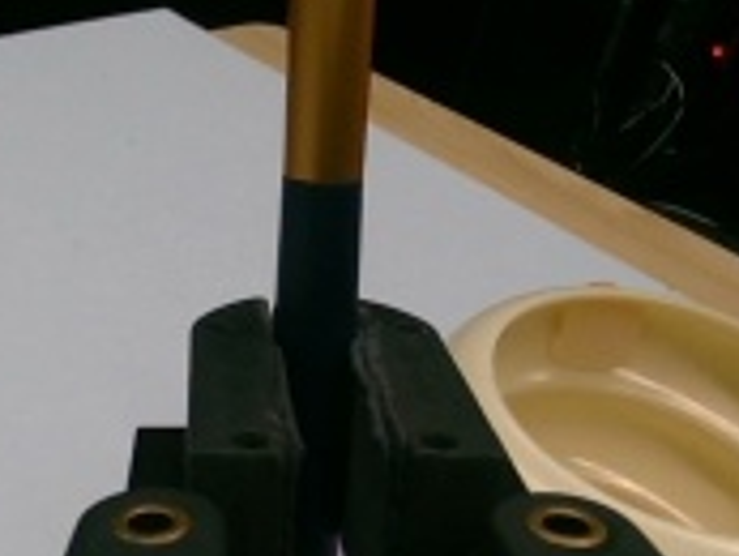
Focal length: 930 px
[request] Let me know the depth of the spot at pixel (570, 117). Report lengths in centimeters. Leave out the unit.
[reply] 176.7
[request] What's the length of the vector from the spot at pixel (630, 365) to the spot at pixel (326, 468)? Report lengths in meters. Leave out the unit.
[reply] 0.175
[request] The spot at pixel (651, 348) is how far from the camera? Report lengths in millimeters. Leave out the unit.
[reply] 251
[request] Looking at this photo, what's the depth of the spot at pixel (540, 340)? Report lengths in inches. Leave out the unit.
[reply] 9.7
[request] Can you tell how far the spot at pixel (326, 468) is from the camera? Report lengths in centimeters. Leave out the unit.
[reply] 9.7
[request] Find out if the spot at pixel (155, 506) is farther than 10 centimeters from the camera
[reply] no
